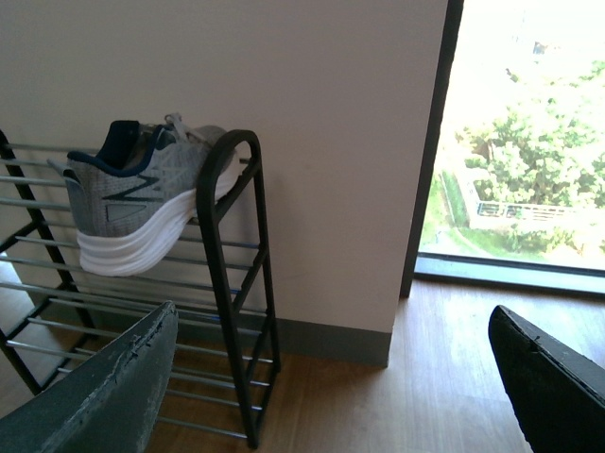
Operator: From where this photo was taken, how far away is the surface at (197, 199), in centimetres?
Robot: Approx. 37.1 centimeters
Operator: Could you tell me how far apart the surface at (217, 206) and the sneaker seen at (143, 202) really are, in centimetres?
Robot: Approx. 8.1 centimeters
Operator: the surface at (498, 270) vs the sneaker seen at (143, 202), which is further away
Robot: The surface at (498, 270)
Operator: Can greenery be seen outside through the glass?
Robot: Yes, there are green plants visible outside the window.
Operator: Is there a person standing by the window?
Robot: No
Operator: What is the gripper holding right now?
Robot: Nothing
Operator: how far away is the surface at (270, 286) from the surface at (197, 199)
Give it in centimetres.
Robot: Approx. 43.2 centimeters
